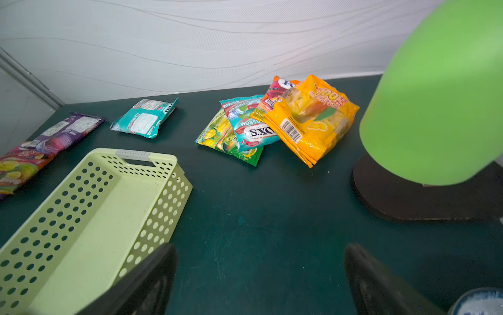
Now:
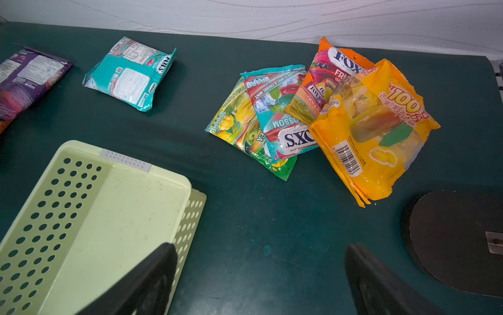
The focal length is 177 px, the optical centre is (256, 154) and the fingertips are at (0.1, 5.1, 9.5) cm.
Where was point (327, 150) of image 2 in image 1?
[278, 130]
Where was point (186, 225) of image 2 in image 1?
[172, 196]
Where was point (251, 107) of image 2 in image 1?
[227, 121]
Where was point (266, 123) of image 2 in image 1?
[235, 123]
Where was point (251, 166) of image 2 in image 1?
[228, 162]
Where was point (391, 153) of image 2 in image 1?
[322, 123]
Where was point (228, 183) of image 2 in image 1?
[210, 176]
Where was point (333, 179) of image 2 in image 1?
[293, 160]
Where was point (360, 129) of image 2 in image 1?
[302, 116]
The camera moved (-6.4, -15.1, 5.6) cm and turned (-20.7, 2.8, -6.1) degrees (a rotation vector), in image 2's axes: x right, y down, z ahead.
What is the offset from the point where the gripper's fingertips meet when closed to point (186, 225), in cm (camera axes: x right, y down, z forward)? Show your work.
In image 1: (172, 196)
Lens distortion: small
Corrected for the turn = (172, 196) rotated by (20.7, -2.8, 6.1) degrees = (161, 122)
Parallax in y = 122 − 225 = -103 px
Pixels from centre = 122 − 154 = -32 px
Depth = (focal length × move down − pixels from centre × move ahead) ÷ parallax = (177 × (-15.1) − (-32) × 5.6) ÷ (-103) = (-2672.7 − (-179.2)) ÷ (-103) = -2493.5 ÷ (-103) = 24.2 cm
Right of the camera ≈ -9.7 cm
Down from the camera ≈ 9.1 cm
Offset = (right, down, depth) − fingertips = (-9.7, 9.1, 24.2) − (0.1, 5.1, 9.5) = (-9.8, 4.0, 14.7) cm
Between the fingers? no
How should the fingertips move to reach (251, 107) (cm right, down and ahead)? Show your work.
In image 1: (227, 121)
Lens distortion: small
Corrected for the turn = (227, 121) rotated by (20.7, -2.8, 6.1) degrees = (221, 42)
Parallax in y = 42 − 107 = -65 px
Pixels from centre = 42 − 154 = -112 px
Depth = (focal length × move down − pixels from centre × move ahead) ÷ parallax = (177 × (-15.1) − (-112) × 5.6) ÷ (-65) = (-2672.7 − (-627.2)) ÷ (-65) = -2045.5 ÷ (-65) = 31.5 cm
Right of the camera ≈ -1.0 cm
Down from the camera ≈ -7.7 cm
Offset = (right, down, depth) − fingertips = (-1.0, -7.7, 31.5) − (0.1, 5.1, 9.5) = (-1.1, -12.8, 22.0) cm
Between the fingers? no
